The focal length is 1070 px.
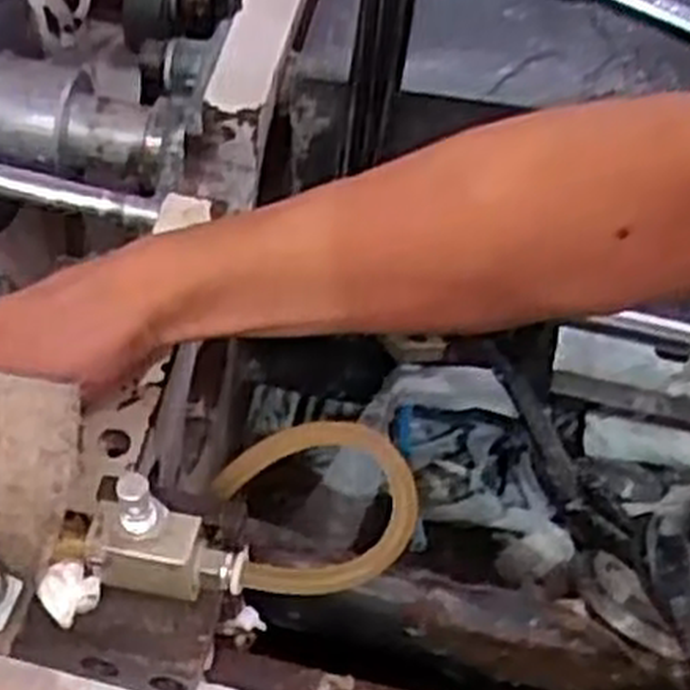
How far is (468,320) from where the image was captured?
1.450 ft

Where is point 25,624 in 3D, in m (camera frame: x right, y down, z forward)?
(-0.108, 0.094, 0.345)

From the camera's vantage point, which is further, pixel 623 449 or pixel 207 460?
pixel 623 449

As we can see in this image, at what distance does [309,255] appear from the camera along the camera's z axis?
1.365 ft

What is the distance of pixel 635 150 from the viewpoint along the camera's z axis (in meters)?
0.411

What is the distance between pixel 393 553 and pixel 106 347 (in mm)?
136

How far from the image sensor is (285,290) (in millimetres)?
423

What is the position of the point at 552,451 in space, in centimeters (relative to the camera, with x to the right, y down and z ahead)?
(9.9, 5.3, 53.1)

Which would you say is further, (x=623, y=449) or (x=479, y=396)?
(x=623, y=449)

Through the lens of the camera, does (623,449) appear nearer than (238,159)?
No

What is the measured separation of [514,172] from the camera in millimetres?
414

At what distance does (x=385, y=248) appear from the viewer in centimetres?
41.8

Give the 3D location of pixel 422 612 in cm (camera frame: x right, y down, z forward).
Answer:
(3.1, 10.4, 41.5)

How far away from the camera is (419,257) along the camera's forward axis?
1.376ft

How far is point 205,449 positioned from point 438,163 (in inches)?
9.56

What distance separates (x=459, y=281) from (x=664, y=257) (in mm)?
73

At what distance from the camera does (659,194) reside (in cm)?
40.9

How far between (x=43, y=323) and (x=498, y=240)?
17.1cm

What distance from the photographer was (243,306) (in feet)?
1.395

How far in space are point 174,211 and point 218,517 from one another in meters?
0.205

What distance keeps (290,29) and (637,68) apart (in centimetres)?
17.5
